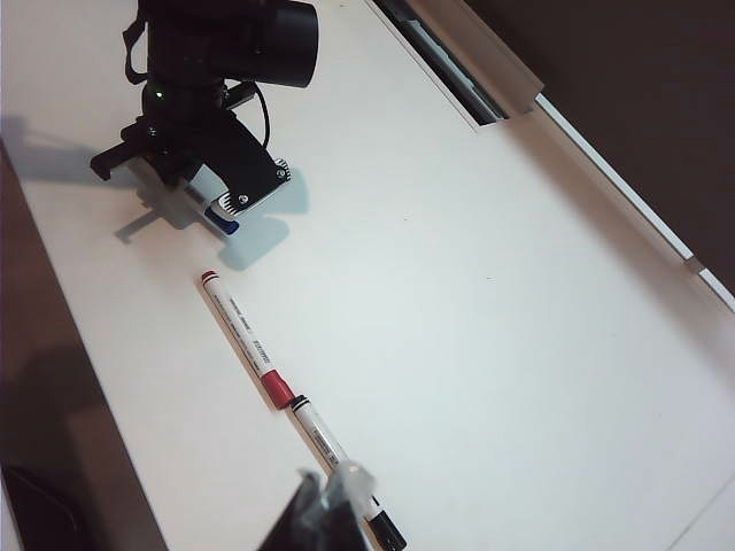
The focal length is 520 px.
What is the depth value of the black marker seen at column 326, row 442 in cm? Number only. 43.1
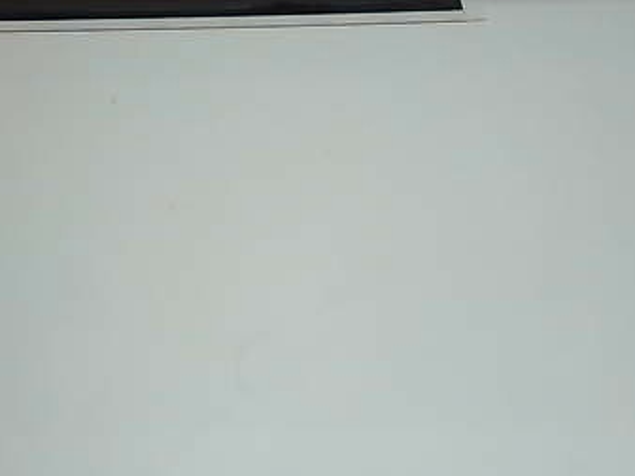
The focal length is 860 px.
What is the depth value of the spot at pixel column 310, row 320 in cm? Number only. 31.1
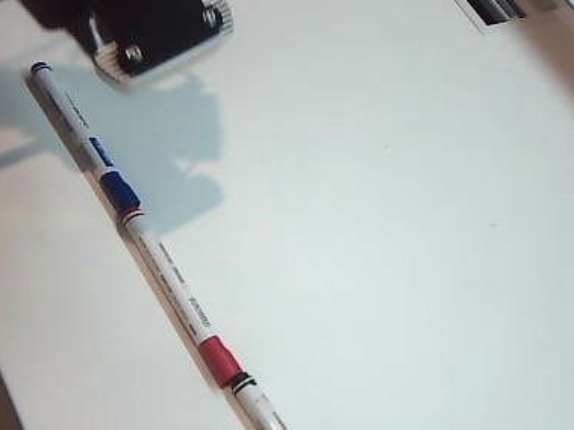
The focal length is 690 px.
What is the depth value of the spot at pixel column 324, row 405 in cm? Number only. 46.4
